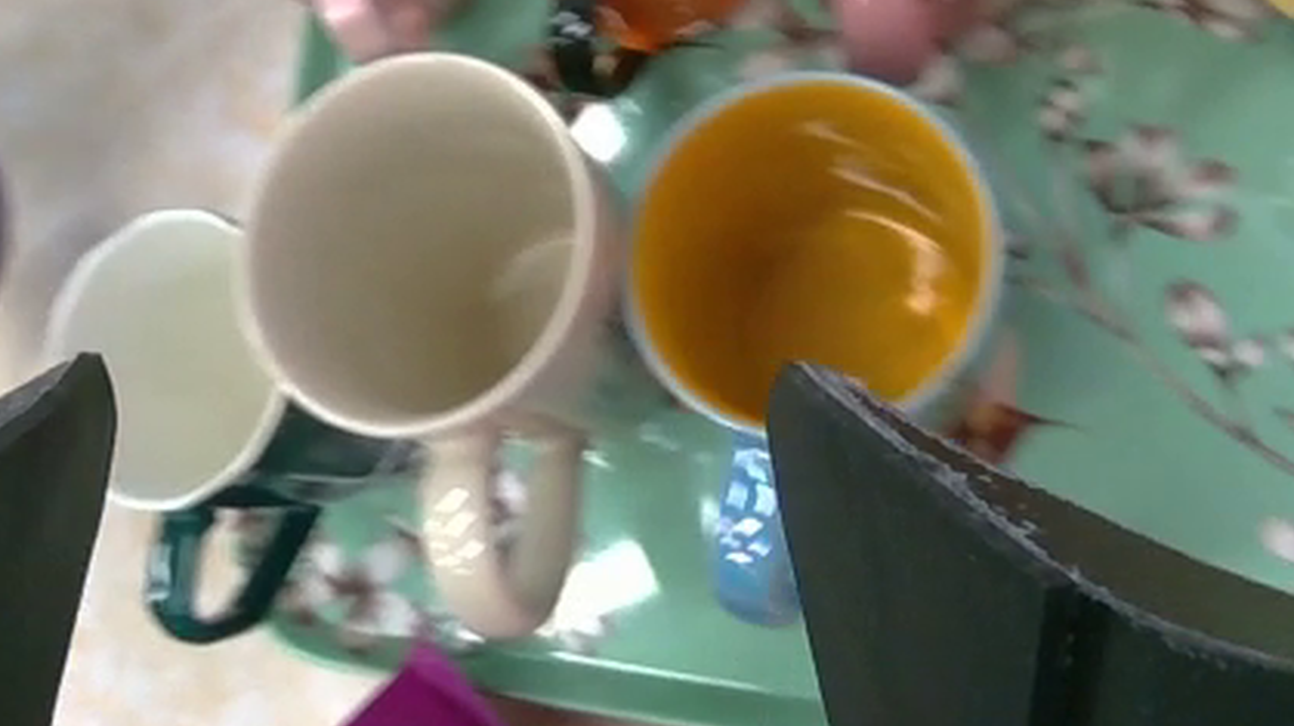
Question: In a top-to-bottom list of what's in the photo, would the green mug at 208,434 be placed after the cream mug at 433,233?
Answer: yes

Question: Scanning the image from right to left, is the cream mug at 433,233 passed before the green mug at 208,434?
Answer: yes

Question: Suppose someone exchanges the positions of the cream mug at 433,233 and the green mug at 208,434; where would the cream mug at 433,233 sit relative to the green mug at 208,434 in the photo, left or right?
Answer: left

